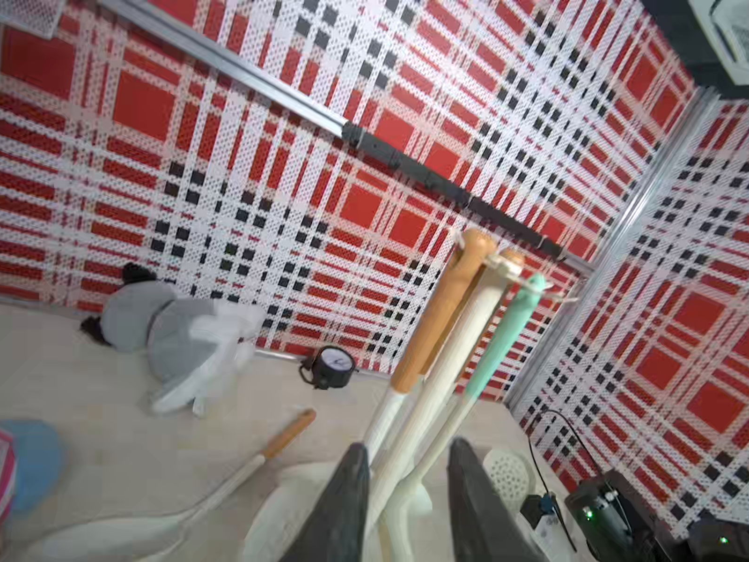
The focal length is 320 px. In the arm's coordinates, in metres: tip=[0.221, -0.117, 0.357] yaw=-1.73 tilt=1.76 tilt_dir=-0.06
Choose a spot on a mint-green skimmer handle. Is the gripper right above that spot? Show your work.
Mint-green skimmer handle: at (494, 358)
Going straight down, the gripper lands: below the image
Error right in the image ≈ 0.086 m
Error up in the image ≈ 0.152 m
Image right, in the arm's axes = (cos(yaw), sin(yaw)) = (cos(-1.73), sin(-1.73)) = (-0.159, -0.987)
Image up, in the arm's axes = (-sin(yaw), cos(yaw)) = (0.987, -0.159)
Move = error right * image right + error up * image up = 0.086 * (-0.159, -0.987) + 0.152 * (0.987, -0.159) = (0.136, -0.109) m
New position = tip + move = (0.221, -0.117) + (0.136, -0.109) = (0.357, -0.226) m
Length of the move = sqrt(0.136^2 + (-0.109)^2) = 0.174 m
Lined up (within 0.02 m)? 0.174 >= 0.02, so no
